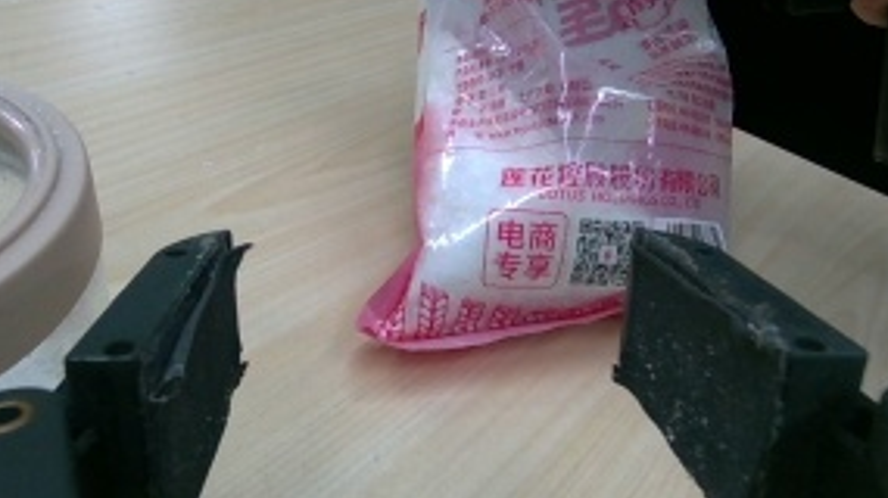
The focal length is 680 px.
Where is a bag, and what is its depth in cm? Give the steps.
Location: (568, 135)
Edges: (415, 102), (730, 102)
Size in the image = 730 − 415 = 315 px
Physical size ≈ 11.3 cm
Distance = focal length × physical size ÷ size in the image = 680 × 11.3 ÷ 315 = 24.4 cm
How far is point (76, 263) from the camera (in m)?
0.11
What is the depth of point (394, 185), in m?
0.29
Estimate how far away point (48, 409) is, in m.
0.07
